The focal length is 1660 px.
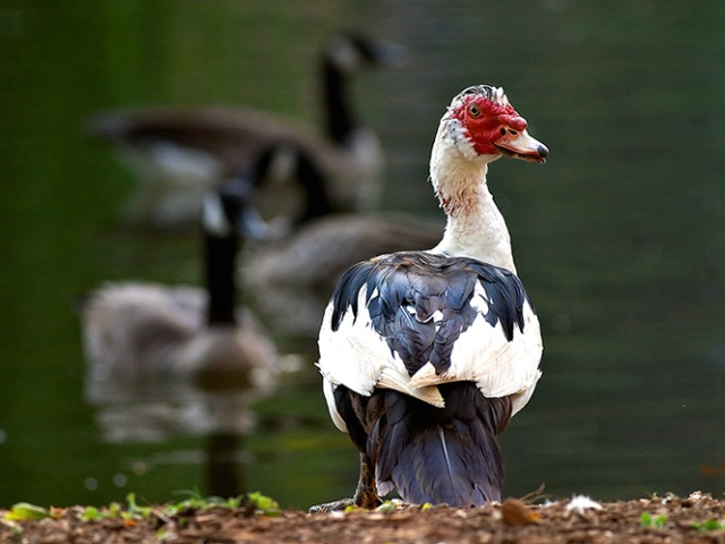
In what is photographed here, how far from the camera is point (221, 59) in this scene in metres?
30.3

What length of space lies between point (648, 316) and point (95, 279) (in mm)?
5554

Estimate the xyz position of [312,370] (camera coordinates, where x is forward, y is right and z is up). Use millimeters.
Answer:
(13860, -421, -819)

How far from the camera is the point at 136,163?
2320 cm

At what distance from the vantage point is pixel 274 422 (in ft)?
41.7

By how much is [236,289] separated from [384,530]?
9.70 meters

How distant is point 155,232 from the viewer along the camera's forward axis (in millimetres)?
18860

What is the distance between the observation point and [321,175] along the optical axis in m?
19.7

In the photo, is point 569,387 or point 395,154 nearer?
point 569,387

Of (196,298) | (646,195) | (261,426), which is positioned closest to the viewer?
(261,426)

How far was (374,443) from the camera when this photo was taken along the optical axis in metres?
5.48

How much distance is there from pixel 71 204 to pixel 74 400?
7141 mm

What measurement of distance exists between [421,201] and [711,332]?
6.60 meters

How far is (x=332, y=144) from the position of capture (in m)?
23.6

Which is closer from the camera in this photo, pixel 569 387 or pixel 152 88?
pixel 569 387

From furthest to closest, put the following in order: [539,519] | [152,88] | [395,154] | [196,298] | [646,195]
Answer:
[152,88] > [395,154] > [646,195] > [196,298] > [539,519]

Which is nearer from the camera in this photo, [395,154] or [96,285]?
[96,285]

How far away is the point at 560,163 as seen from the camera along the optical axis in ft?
67.9

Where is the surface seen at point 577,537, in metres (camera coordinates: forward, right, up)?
(4.68, 0.61, -0.75)

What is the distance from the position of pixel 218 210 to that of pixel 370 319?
929 centimetres

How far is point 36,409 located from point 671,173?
988cm

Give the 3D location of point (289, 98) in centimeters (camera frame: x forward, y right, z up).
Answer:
(2794, -123, 293)

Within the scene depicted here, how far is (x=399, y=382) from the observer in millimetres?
5258
